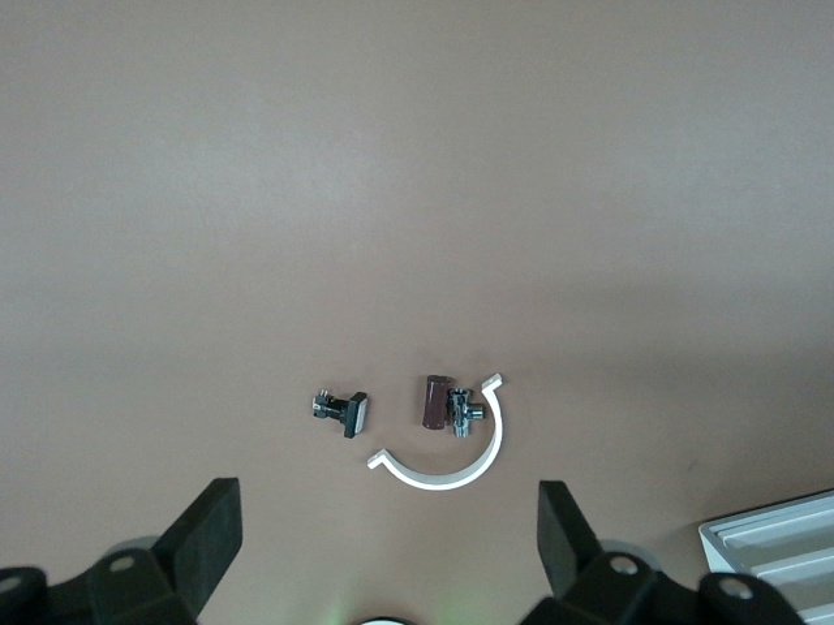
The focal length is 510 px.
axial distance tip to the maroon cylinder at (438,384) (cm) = 44
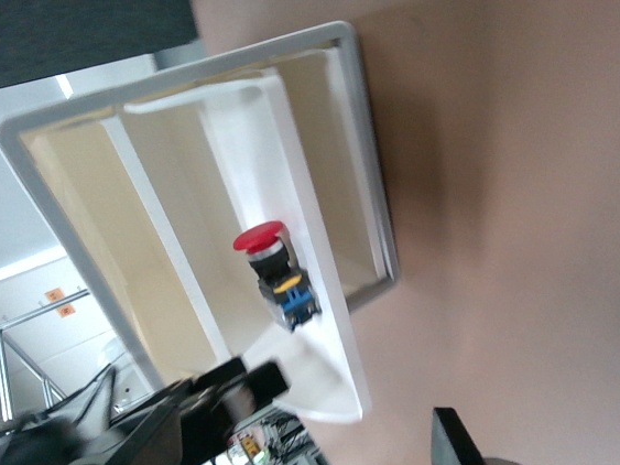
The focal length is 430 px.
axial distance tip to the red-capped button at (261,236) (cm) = 15
